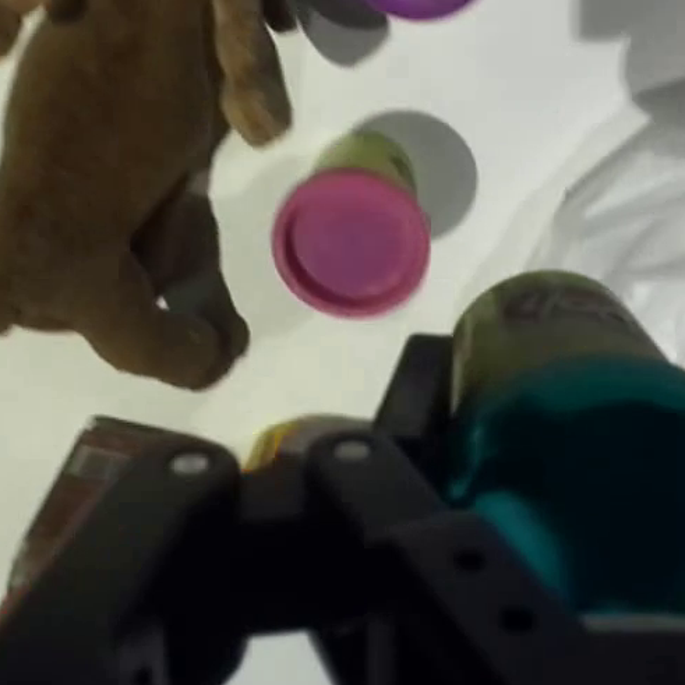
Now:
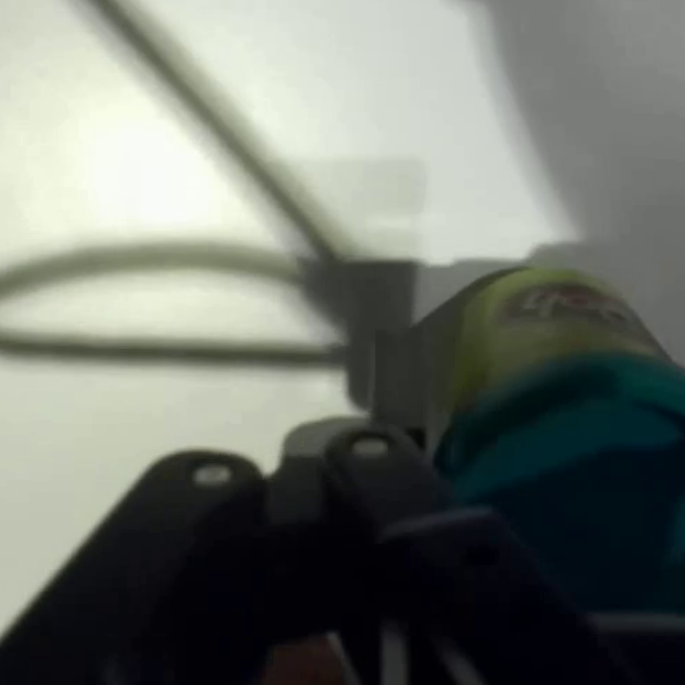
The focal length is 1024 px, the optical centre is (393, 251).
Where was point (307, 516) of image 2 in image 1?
on the gripper
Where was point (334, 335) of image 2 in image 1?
out of view
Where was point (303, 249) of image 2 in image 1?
out of view
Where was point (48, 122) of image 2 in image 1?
out of view
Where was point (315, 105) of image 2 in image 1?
out of view
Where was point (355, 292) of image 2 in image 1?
out of view
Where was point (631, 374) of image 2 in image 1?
moved
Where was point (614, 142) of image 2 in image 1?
out of view
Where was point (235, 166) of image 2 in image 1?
out of view
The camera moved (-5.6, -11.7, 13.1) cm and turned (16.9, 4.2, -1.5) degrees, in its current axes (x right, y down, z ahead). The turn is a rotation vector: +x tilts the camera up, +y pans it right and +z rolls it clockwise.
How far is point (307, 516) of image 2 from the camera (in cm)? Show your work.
Match in image 1: it moves with the camera, so can't triangulate
Depth by eye ≈ 11.8 cm
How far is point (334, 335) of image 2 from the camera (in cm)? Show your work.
Match in image 1: out of view, so can't triangulate
Depth by eye ≈ 20.1 cm
